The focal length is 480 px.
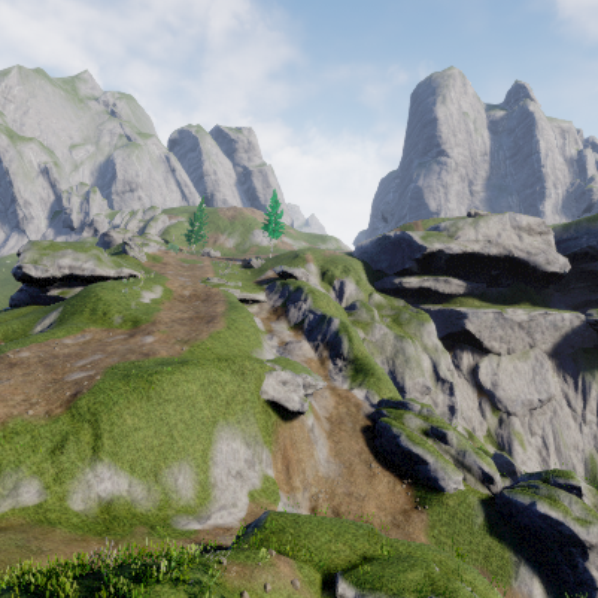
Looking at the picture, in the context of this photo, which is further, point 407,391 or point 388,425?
point 407,391

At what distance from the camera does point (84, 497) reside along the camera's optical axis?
22.3 meters

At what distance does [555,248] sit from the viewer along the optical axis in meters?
68.7

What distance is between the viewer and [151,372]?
27.9 metres

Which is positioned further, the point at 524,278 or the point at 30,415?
the point at 524,278

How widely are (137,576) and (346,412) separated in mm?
25621

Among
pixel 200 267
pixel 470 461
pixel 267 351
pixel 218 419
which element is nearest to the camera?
pixel 218 419

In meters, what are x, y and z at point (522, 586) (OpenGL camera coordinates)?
(11.43, -14.92, -27.54)

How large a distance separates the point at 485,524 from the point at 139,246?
50.5 m

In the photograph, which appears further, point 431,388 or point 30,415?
point 431,388

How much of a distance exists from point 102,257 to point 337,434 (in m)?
33.8

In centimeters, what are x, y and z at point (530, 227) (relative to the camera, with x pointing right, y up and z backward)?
(3067, 988, -6784)

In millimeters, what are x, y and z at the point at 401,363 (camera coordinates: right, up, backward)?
(10818, -6815, -54107)

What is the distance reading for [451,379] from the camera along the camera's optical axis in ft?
178

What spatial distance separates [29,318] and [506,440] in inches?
2109

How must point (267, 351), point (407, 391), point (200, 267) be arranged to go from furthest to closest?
point (200, 267) → point (407, 391) → point (267, 351)

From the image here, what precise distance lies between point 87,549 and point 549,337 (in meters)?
61.7

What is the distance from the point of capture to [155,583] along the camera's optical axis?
12890 mm

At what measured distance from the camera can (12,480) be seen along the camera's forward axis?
21223 millimetres

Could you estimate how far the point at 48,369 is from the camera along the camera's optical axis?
28.9 metres

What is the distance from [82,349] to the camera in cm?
3255

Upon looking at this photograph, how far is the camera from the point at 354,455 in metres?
33.4

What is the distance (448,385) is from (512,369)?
14.2 meters
